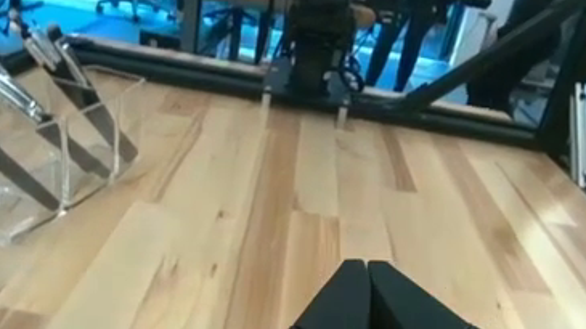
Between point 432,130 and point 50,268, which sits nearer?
point 50,268

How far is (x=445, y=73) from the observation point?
723 millimetres

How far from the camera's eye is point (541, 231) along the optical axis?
0.511 meters

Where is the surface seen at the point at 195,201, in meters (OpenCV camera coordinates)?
(-0.085, 0.033, 0.461)

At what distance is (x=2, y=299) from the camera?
1.039 ft

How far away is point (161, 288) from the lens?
0.348m

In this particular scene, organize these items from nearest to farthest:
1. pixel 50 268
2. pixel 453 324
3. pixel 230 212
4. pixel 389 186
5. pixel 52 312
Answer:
1. pixel 453 324
2. pixel 52 312
3. pixel 50 268
4. pixel 230 212
5. pixel 389 186

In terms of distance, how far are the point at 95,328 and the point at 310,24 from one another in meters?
0.492

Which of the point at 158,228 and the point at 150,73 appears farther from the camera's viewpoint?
the point at 150,73

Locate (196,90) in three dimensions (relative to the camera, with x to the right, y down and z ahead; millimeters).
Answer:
(-133, -102, 740)

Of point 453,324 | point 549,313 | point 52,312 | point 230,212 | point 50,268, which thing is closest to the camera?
point 453,324

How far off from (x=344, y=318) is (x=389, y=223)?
412 millimetres

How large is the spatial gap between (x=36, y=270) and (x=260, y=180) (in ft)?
0.745

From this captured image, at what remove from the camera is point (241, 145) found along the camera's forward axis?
591 mm

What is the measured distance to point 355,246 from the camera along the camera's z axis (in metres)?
0.434

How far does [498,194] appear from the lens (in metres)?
0.580

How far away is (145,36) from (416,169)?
7.257 feet

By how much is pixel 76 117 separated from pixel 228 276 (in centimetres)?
21.1

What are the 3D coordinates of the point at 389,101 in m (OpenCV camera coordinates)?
(0.139, -0.089, 0.749)

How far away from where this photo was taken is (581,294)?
416mm

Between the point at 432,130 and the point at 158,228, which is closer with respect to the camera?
the point at 158,228

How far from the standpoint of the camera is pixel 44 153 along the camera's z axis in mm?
429

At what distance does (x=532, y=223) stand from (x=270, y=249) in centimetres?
29.2
